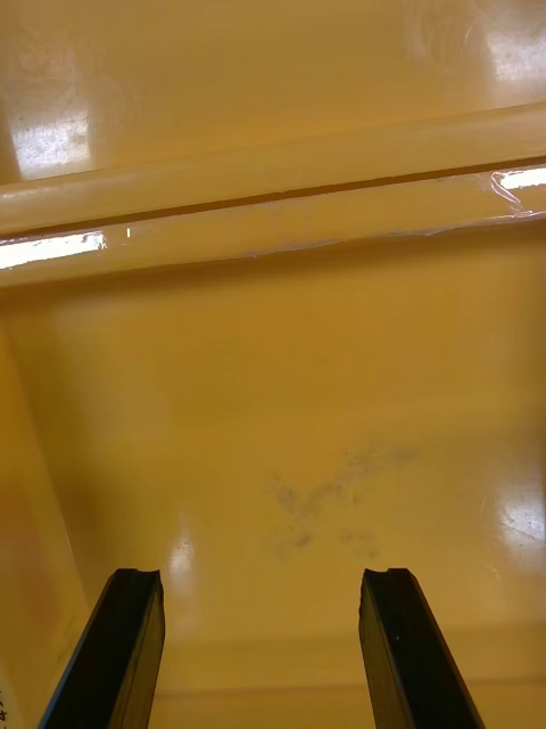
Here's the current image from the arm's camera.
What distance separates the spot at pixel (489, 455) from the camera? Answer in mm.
I'd say 232 millimetres.
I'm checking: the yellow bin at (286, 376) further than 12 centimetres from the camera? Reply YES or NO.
YES
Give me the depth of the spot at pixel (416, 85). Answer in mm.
Looks like 189 millimetres.
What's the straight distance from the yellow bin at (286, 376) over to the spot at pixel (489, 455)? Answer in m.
0.11 metres or so.
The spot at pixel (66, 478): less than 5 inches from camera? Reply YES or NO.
NO
